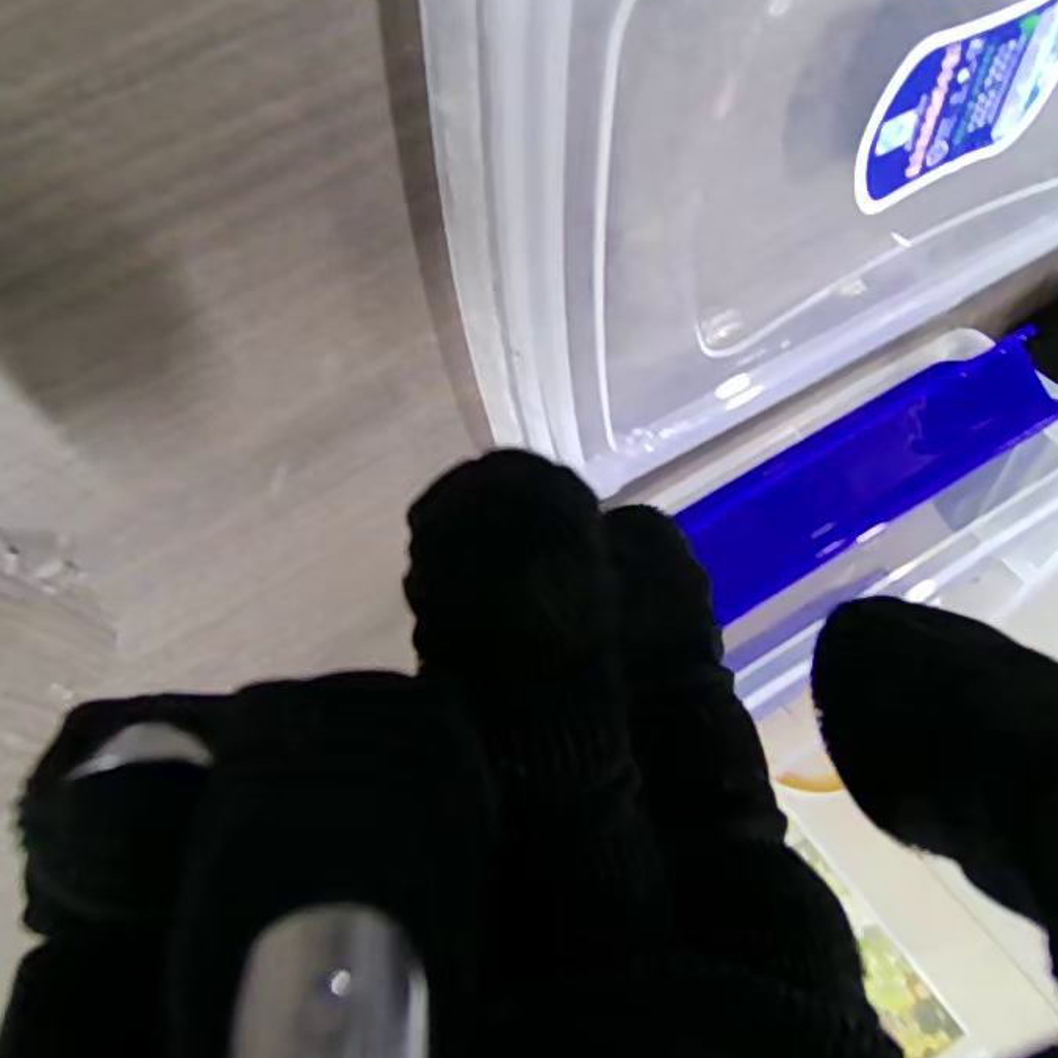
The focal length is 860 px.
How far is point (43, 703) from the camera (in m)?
0.171
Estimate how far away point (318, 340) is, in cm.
14.1
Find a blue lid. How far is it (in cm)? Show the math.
Position in the image: (966, 410)
Endpoints: (840, 417), (900, 515)
Size in pixels = sqrt((900 - 840)^2 + (515 - 417)^2) = 115 px
Actual size: about 3.4 cm
Depth = focal length * actual size / size in pixels = 860 * 3.4 / 115 = 25.4 cm
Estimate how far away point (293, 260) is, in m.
0.127
